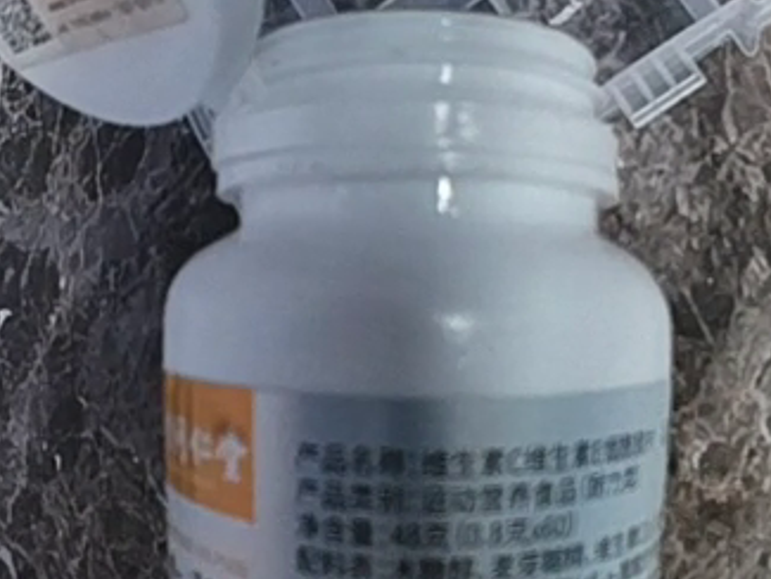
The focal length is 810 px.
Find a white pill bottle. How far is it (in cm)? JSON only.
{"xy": [421, 366], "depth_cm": 5.6}
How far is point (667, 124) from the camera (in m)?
0.120
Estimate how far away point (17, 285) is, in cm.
17.0
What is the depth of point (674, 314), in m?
0.119
